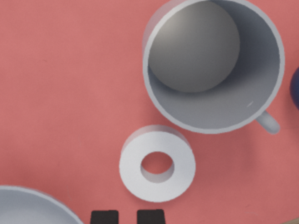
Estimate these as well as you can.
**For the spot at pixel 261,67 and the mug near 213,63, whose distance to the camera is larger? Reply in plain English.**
Measured from the camera, the farther of the spot at pixel 261,67 and the mug near 213,63 is the mug near 213,63.

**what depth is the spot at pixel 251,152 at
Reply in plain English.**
The estimated depth of the spot at pixel 251,152 from the camera is 38 cm.

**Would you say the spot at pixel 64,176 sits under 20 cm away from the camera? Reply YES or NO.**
NO

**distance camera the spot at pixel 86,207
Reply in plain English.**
The depth of the spot at pixel 86,207 is 39 cm.

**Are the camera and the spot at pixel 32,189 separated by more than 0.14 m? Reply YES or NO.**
YES

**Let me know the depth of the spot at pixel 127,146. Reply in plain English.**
The depth of the spot at pixel 127,146 is 36 cm.

